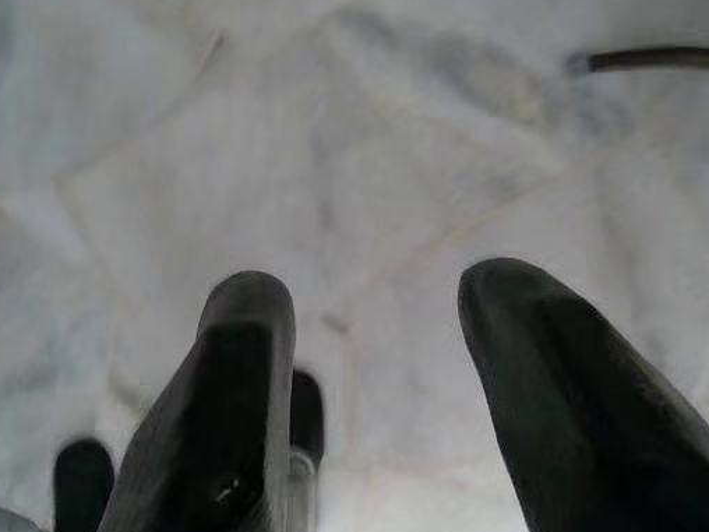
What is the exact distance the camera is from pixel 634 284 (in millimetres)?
683

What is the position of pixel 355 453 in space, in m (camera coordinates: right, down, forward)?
(0.000, 0.215, 0.648)

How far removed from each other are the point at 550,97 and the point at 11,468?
79.0 cm

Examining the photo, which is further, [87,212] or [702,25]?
[702,25]

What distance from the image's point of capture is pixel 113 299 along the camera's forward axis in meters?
0.658

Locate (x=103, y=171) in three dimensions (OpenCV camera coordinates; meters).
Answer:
(-0.313, -0.119, 0.680)

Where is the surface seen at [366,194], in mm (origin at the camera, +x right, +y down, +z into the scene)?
(13, -86, 684)

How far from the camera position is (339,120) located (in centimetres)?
69.5

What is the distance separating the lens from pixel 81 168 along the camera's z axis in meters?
0.680

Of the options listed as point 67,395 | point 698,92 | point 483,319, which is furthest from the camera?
point 698,92

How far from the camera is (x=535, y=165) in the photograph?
2.280 ft

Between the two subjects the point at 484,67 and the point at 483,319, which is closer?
the point at 483,319

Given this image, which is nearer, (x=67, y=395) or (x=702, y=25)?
(x=67, y=395)

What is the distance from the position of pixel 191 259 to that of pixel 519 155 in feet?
1.367

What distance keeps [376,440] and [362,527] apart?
98 mm

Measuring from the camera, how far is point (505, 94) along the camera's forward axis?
2.324 ft

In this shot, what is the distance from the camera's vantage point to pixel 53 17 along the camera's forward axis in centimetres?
72.3

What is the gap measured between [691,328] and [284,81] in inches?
22.46

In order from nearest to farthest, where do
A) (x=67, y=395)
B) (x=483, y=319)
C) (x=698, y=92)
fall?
(x=483, y=319) → (x=67, y=395) → (x=698, y=92)

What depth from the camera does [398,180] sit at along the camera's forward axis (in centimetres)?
68.7

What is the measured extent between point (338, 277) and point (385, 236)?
75 millimetres

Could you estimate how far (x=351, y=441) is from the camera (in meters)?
0.649

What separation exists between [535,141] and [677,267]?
0.224m
